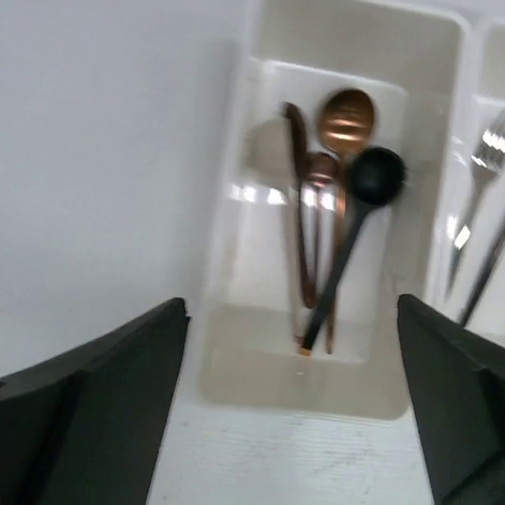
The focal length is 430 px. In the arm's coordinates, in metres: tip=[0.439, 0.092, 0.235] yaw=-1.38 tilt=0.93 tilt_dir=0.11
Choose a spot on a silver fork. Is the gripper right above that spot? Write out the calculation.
Silver fork: at (495, 146)
Spot straight below the gripper: (276, 287)
Gap right in the image ≈ 0.187 m
Gap up in the image ≈ 0.117 m
Image right, in the arm's axes = (cos(yaw), sin(yaw)) = (cos(-1.38), sin(-1.38)) = (0.190, -0.982)
Image up, in the arm's axes = (-sin(yaw), cos(yaw)) = (0.982, 0.190)
Move = gap right * image right + gap up * image up = 0.187 * (0.190, -0.982) + 0.117 * (0.982, 0.190) = (0.150, -0.161) m
New position = tip + move = (0.439, 0.092) + (0.150, -0.161) = (0.589, -0.069) m
Length of the move = sqrt(0.150^2 + (-0.161)^2) = 0.220 m
Lined up (within 0.02 m)? 0.220 >= 0.02, so no
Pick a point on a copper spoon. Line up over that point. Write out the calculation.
Copper spoon: at (345, 121)
Spot straight below the gripper: (276, 287)
Gap right in the image ≈ 0.053 m
Gap up in the image ≈ 0.128 m
Image right, in the arm's axes = (cos(yaw), sin(yaw)) = (cos(-1.38), sin(-1.38)) = (0.190, -0.982)
Image up, in the arm's axes = (-sin(yaw), cos(yaw)) = (0.982, 0.190)
Move = gap right * image right + gap up * image up = 0.053 * (0.190, -0.982) + 0.128 * (0.982, 0.190) = (0.136, -0.028) m
New position = tip + move = (0.439, 0.092) + (0.136, -0.028) = (0.575, 0.064) m
Length of the move = sqrt(0.136^2 + (-0.028)^2) = 0.139 m
Lined up to begin with (within 0.02 m)? 0.139 >= 0.02, so no
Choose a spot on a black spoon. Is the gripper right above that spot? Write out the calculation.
Black spoon: at (376, 172)
Spot straight below the gripper: (276, 287)
Gap right in the image ≈ 0.076 m
Gap up in the image ≈ 0.088 m
Image right, in the arm's axes = (cos(yaw), sin(yaw)) = (cos(-1.38), sin(-1.38)) = (0.190, -0.982)
Image up, in the arm's axes = (-sin(yaw), cos(yaw)) = (0.982, 0.190)
Move = gap right * image right + gap up * image up = 0.076 * (0.190, -0.982) + 0.088 * (0.982, 0.190) = (0.101, -0.058) m
New position = tip + move = (0.439, 0.092) + (0.101, -0.058) = (0.540, 0.034) m
Length of the move = sqrt(0.101^2 + (-0.058)^2) = 0.116 m
Lined up (within 0.02 m)? 0.116 >= 0.02, so no
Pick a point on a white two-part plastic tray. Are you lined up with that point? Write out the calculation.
White two-part plastic tray: at (439, 73)
Spot straight below the gripper: (276, 287)
Gap right in the image ≈ 0.112 m
Gap up in the image ≈ 0.149 m
Image right, in the arm's axes = (cos(yaw), sin(yaw)) = (cos(-1.38), sin(-1.38)) = (0.190, -0.982)
Image up, in the arm's axes = (-sin(yaw), cos(yaw)) = (0.982, 0.190)
Move = gap right * image right + gap up * image up = 0.112 * (0.190, -0.982) + 0.149 * (0.982, 0.190) = (0.168, -0.082) m
New position = tip + move = (0.439, 0.092) + (0.168, -0.082) = (0.607, 0.010) m
Length of the move = sqrt(0.168^2 + (-0.082)^2) = 0.187 m
Lined up (within 0.02 m)? 0.187 >= 0.02, so no
